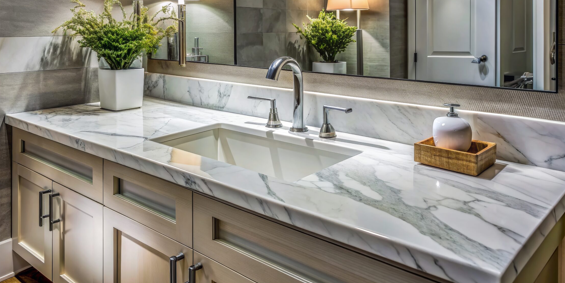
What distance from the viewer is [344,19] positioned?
4.35 feet

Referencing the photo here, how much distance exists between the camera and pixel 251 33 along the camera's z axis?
1.65 meters

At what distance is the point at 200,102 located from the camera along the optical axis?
191 centimetres

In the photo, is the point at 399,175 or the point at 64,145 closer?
the point at 399,175

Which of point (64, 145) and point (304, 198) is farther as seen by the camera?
point (64, 145)

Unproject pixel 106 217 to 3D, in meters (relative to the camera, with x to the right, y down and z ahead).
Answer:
(-0.55, 0.24, 1.32)

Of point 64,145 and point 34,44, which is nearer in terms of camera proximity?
point 64,145

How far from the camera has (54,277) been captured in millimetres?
1607

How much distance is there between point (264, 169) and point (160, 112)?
0.61m

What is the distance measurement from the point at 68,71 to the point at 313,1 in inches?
49.2

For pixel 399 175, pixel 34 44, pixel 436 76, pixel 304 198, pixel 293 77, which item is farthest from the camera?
pixel 34 44

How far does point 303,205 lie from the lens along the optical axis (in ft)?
2.60

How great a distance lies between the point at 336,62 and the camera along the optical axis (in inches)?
55.0

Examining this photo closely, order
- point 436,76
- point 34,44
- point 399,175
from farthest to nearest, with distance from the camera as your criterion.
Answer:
point 34,44 > point 436,76 > point 399,175

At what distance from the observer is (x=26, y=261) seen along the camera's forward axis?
1.95 m

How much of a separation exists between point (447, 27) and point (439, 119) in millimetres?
280

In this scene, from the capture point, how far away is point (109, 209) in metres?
1.31

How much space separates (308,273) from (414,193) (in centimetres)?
27

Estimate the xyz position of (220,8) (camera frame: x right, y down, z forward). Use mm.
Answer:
(-265, -572, 1781)

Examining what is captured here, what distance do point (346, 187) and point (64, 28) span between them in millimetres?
1624

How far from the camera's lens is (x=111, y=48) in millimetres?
1753

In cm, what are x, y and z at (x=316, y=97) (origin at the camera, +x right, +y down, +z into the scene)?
(12, -15, 144)

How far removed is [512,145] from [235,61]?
1101 millimetres
